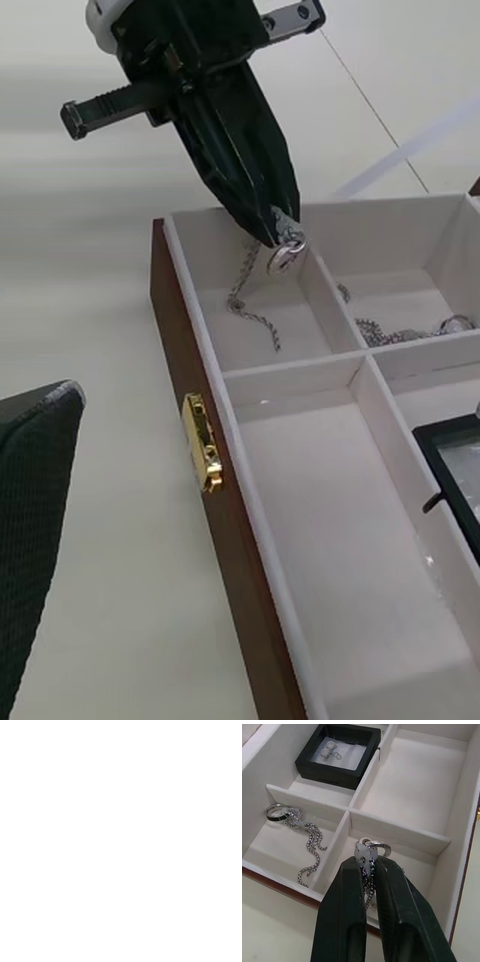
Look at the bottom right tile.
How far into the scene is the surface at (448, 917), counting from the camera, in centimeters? 9.8cm
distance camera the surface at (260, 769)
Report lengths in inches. 6.5in
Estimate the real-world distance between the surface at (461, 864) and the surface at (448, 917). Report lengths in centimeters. 3.0cm
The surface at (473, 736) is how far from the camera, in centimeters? 20.0cm
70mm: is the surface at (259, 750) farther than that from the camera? yes
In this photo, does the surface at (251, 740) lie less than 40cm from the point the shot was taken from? yes
